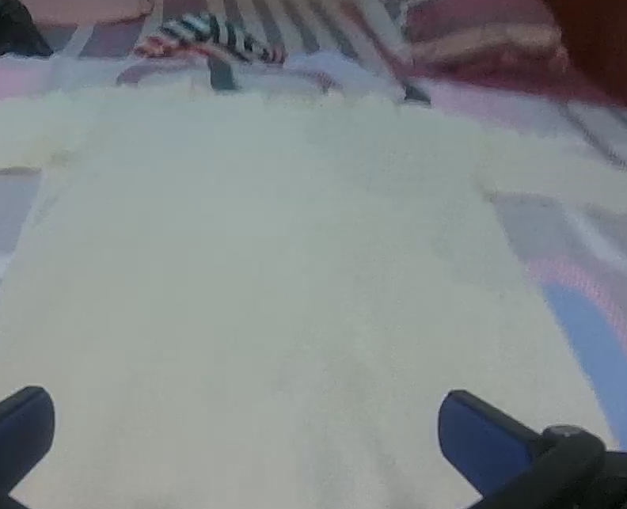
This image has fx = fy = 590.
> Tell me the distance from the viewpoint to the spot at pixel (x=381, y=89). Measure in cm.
67.2
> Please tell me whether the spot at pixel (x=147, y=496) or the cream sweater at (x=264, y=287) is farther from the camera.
cream sweater at (x=264, y=287)
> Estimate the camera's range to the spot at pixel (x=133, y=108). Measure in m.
0.544
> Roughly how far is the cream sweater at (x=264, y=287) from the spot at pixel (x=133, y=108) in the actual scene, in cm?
28.0
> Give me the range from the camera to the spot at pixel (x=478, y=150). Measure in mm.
576
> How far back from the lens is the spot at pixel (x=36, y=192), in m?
0.411
